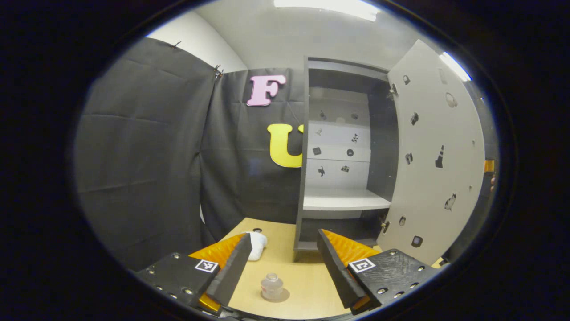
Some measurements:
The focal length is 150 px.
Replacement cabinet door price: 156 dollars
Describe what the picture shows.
A fisheye view shows a two-fingered gripper over a light wooden surface with a small translucent object and a white item on it, beside an open dark cabinet and a black curtain with large letters on it.
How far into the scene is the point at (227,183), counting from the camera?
approximately 313 mm
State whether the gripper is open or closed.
The gripper is open.
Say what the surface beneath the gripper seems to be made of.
Light-coloured wood
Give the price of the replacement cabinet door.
The replacement cabinet door costs 156 dollars.
